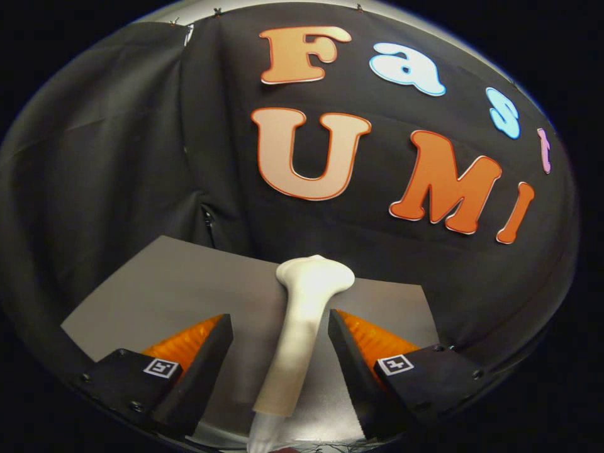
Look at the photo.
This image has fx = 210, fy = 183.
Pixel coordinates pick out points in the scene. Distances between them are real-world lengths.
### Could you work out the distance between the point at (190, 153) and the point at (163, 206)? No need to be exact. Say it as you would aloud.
twenty-five centimetres

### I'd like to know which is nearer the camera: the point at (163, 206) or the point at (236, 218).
the point at (163, 206)

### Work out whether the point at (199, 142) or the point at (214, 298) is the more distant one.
the point at (199, 142)

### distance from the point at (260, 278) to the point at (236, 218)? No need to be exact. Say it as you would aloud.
fifty-seven centimetres

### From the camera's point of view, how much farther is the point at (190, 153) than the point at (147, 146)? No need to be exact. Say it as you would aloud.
twenty centimetres

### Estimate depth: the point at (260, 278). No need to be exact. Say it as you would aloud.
twenty-nine centimetres

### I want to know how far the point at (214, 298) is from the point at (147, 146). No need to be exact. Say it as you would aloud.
fifty-seven centimetres

